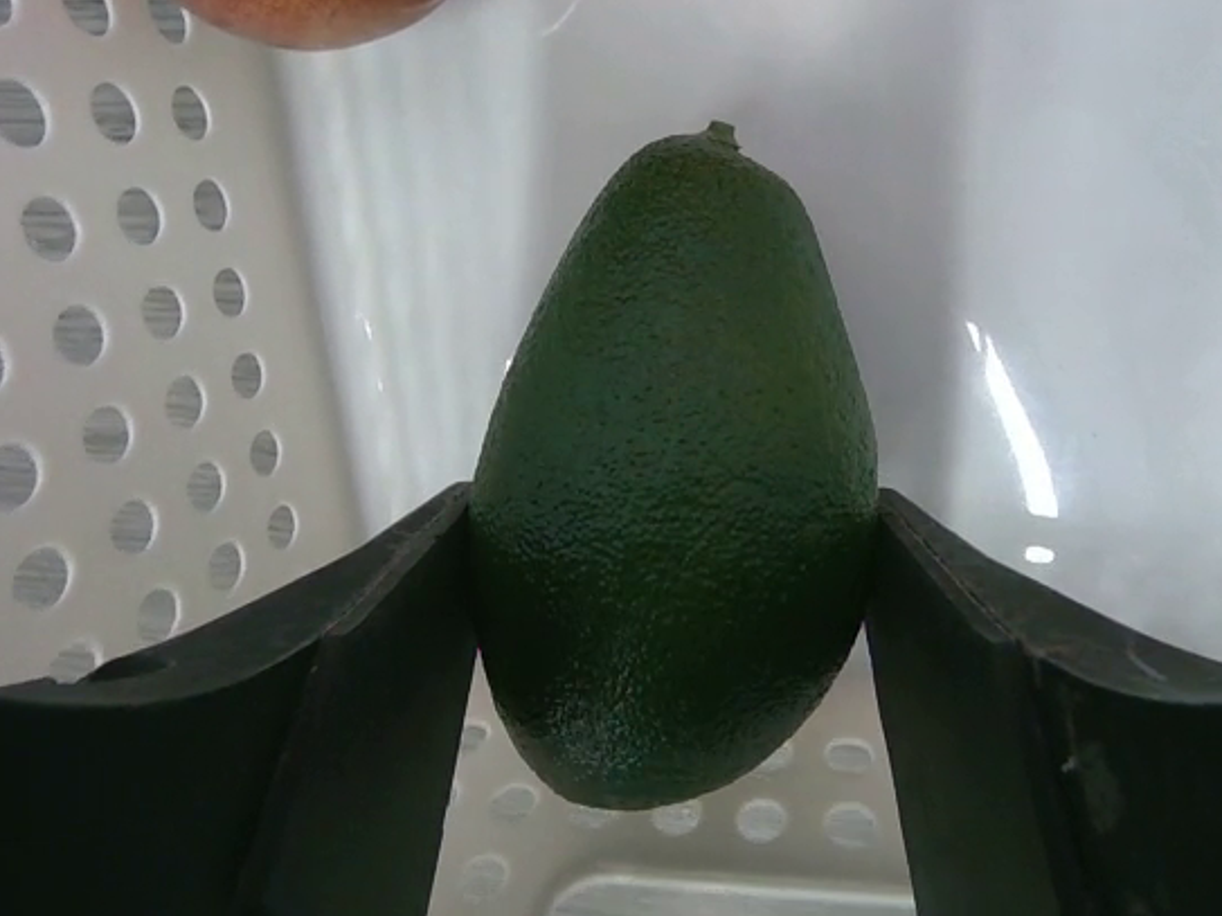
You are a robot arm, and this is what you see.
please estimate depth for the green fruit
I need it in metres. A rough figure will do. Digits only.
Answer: 0.11
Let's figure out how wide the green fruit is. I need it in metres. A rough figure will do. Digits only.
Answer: 0.06
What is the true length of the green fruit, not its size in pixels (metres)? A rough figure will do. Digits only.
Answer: 0.09
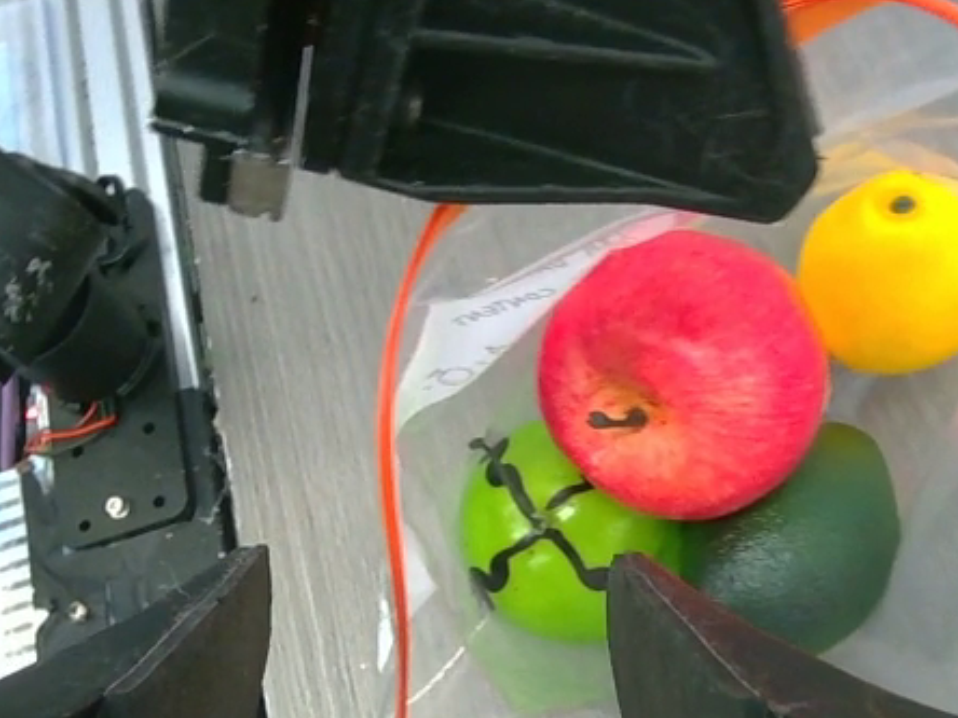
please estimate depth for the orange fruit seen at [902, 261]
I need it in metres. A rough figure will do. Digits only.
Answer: 0.28
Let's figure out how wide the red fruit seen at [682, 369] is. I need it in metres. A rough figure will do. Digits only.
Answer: 0.07
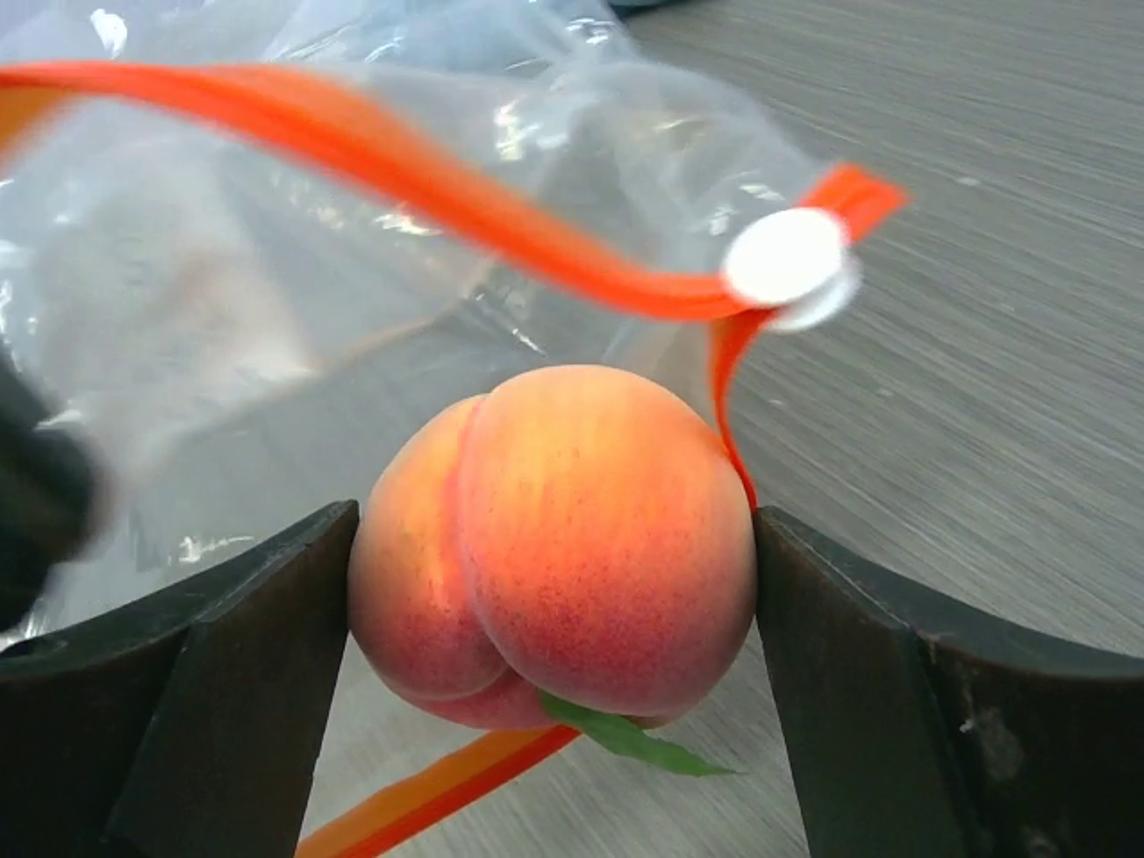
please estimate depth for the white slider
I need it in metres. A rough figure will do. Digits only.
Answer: 0.10
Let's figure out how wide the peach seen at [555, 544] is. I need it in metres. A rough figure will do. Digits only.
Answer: 0.07
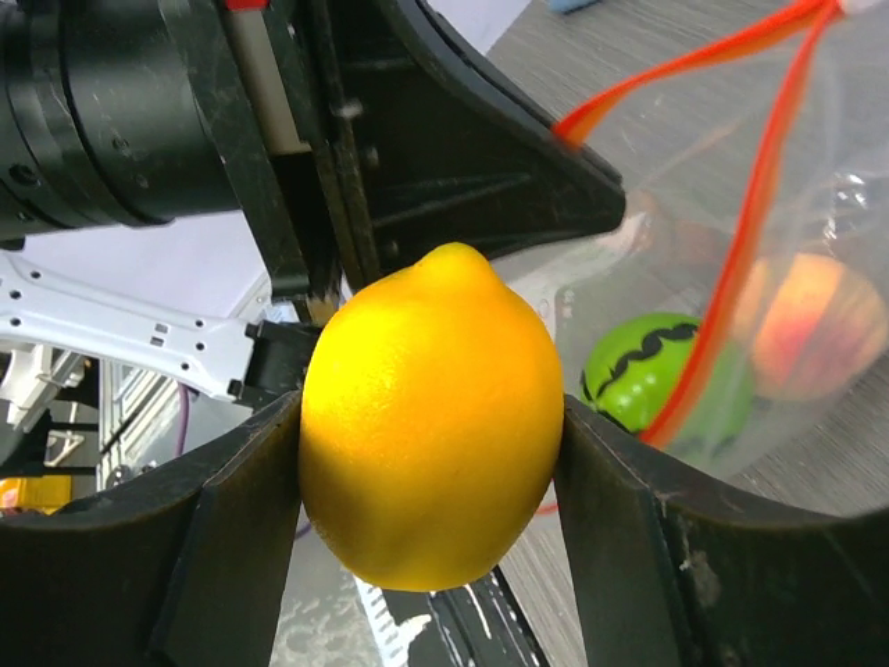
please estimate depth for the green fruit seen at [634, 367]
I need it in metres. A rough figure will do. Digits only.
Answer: 0.26
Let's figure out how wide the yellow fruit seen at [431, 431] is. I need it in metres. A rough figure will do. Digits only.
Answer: 0.06
